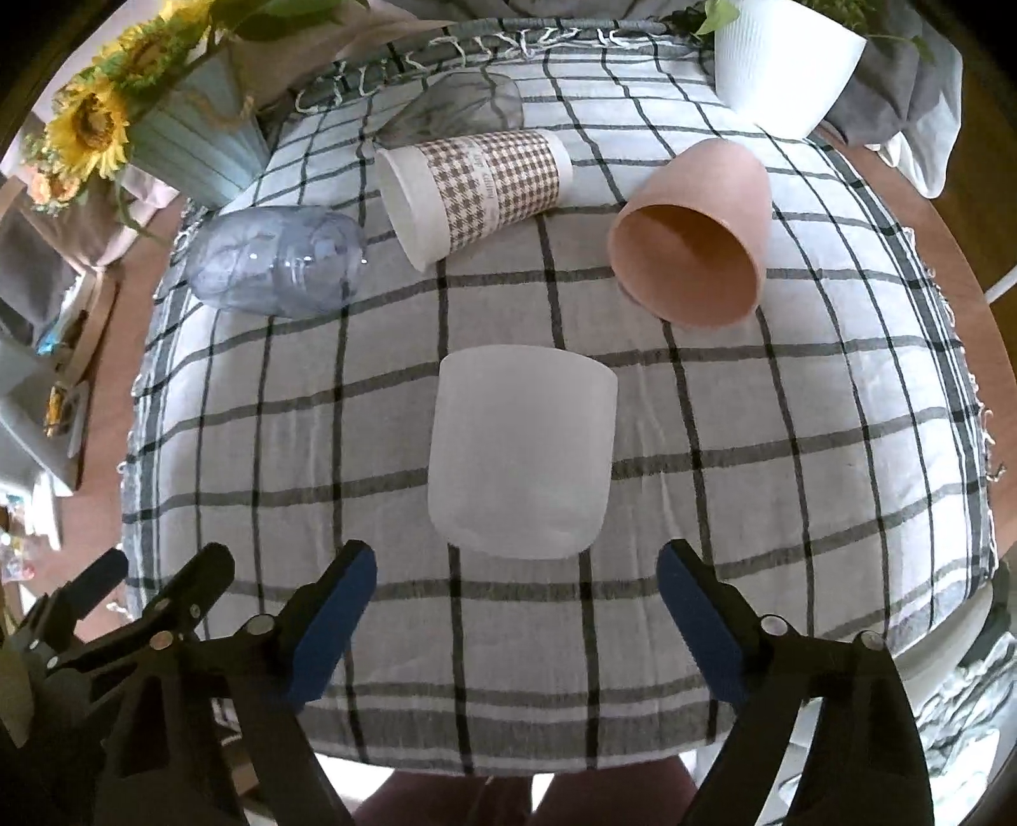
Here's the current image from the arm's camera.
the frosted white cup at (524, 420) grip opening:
6.1 cm
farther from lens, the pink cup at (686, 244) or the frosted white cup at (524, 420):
the pink cup
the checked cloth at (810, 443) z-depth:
16.3 cm
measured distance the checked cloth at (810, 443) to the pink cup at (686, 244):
12.7 cm
